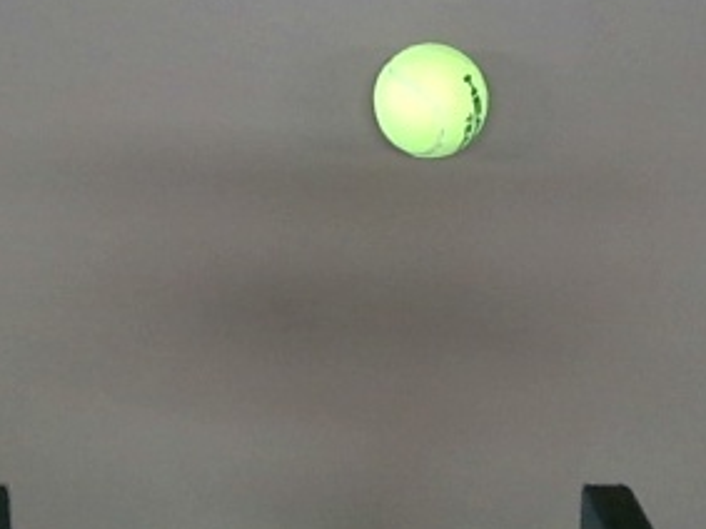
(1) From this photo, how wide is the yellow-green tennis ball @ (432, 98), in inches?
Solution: 2.5
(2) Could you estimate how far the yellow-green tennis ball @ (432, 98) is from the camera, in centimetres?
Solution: 54.4
